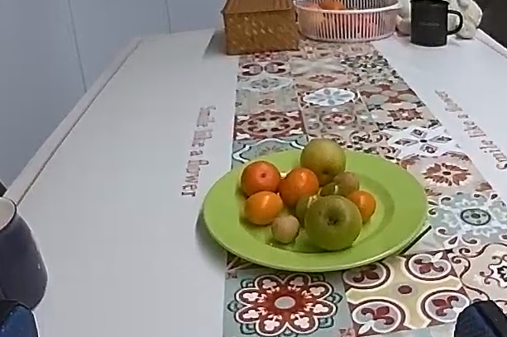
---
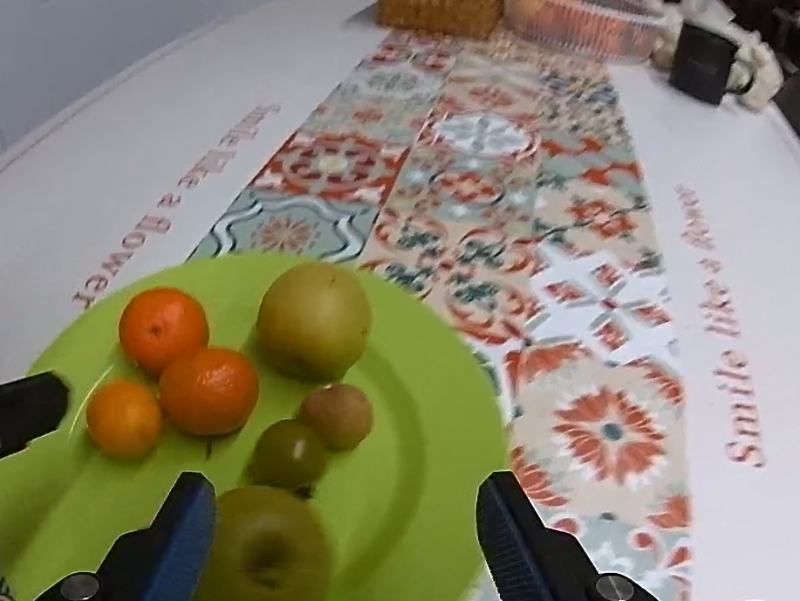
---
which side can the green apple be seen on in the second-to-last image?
Right

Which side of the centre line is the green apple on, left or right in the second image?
Left

